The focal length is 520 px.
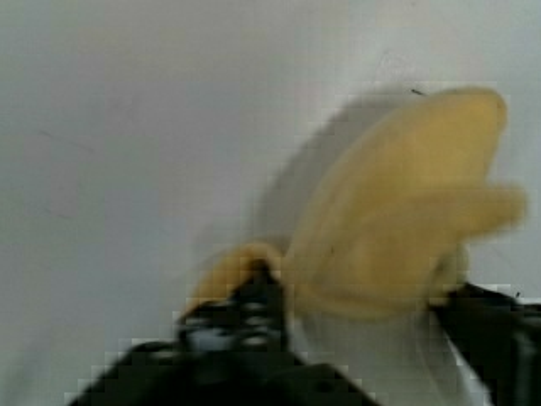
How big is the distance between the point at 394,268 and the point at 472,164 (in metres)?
0.04

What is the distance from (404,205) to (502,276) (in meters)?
0.04

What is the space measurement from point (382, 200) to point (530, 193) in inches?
1.72

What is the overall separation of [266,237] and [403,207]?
0.04 metres

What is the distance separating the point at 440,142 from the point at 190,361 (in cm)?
8.9

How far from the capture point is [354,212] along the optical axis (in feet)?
0.48

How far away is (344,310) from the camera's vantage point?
5.81 inches

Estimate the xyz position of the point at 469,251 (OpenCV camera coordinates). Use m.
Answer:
(0.057, 0.014, 0.153)

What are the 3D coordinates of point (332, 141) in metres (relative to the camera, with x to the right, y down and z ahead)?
(0.019, -0.019, 0.159)

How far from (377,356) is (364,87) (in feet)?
0.26

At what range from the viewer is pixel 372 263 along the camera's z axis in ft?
0.48

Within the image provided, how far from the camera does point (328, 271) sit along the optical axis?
14.7 cm

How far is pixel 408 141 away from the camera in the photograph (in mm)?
145

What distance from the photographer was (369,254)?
0.15 m

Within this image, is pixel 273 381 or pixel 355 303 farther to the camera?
pixel 355 303

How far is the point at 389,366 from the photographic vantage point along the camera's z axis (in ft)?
0.50

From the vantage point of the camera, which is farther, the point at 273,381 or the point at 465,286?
the point at 465,286

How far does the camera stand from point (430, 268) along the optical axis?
0.476ft

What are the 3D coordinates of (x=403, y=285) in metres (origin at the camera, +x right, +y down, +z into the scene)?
(0.037, 0.023, 0.146)

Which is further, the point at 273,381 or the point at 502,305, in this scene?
the point at 502,305

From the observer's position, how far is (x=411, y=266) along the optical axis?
5.71 inches
